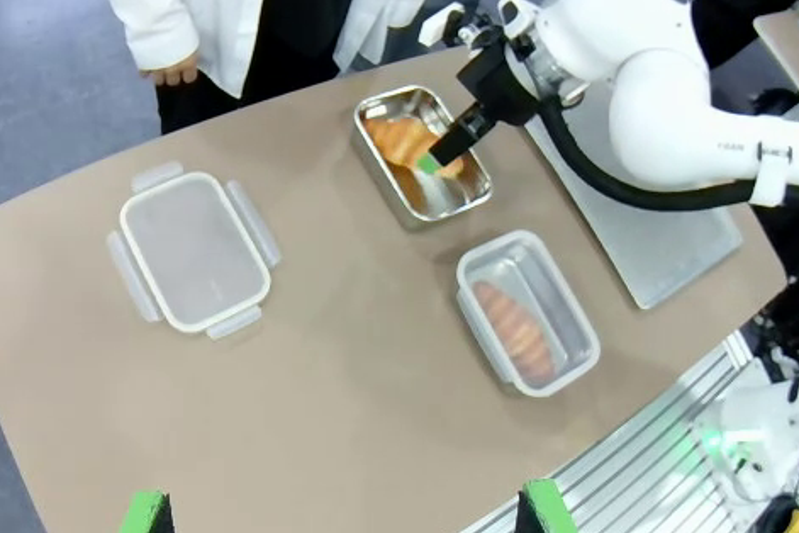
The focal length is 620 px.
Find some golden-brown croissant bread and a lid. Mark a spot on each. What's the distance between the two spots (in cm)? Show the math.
Golden-brown croissant bread: at (518, 330), depth ≈ 72.7 cm
Lid: at (197, 255), depth ≈ 69.9 cm
Gap across the image ≈ 39.1 cm
Depth gap = 72.7 - 69.9 = 2.8 cm
Straight-line distance = √(gap across the image² + depth gap²) = √(39.1² + 2.8²) = 39.2 cm
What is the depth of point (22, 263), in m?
0.656
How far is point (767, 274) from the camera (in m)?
0.907
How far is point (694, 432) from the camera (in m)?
0.935
